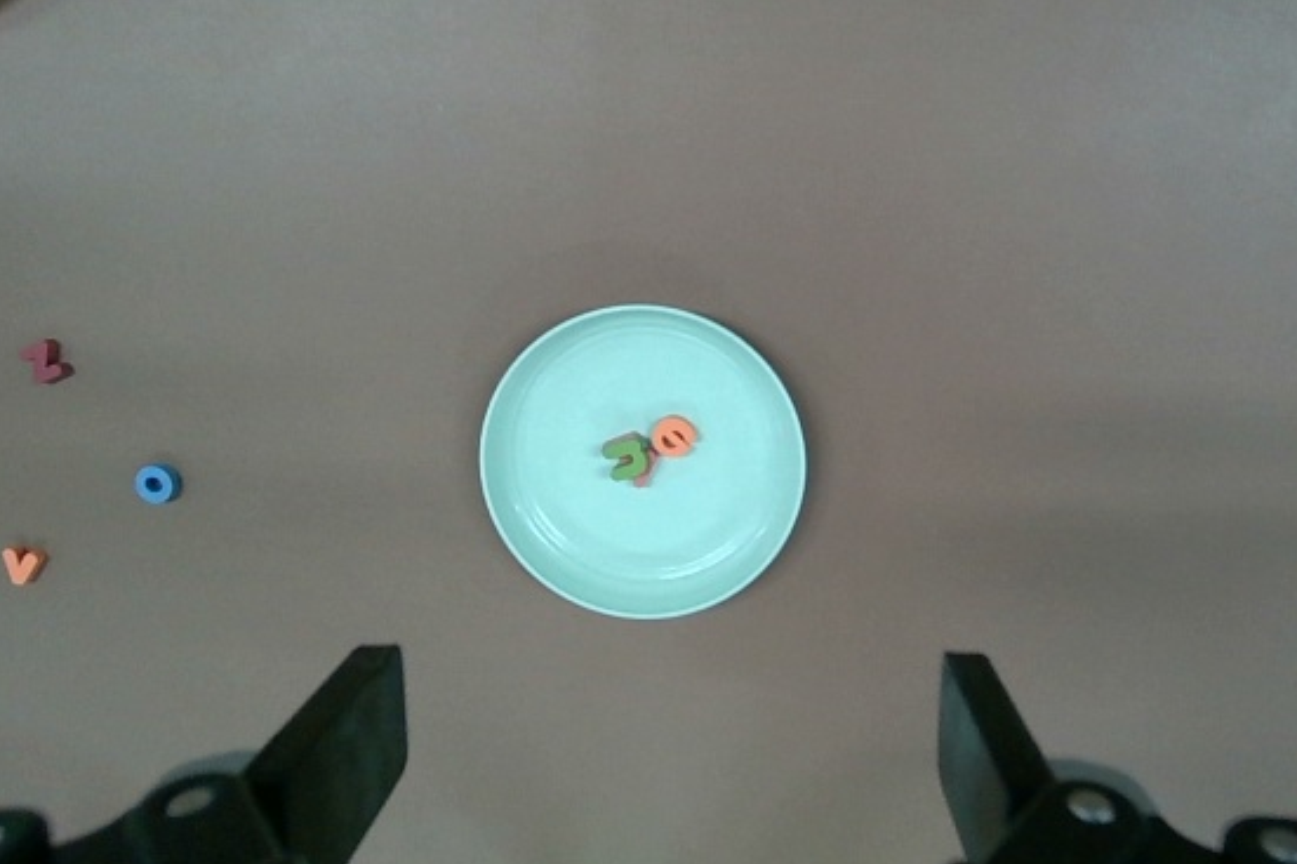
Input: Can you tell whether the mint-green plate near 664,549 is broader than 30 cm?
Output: Nope
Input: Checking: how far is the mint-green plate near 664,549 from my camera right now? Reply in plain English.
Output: Its depth is about 58.6 cm.
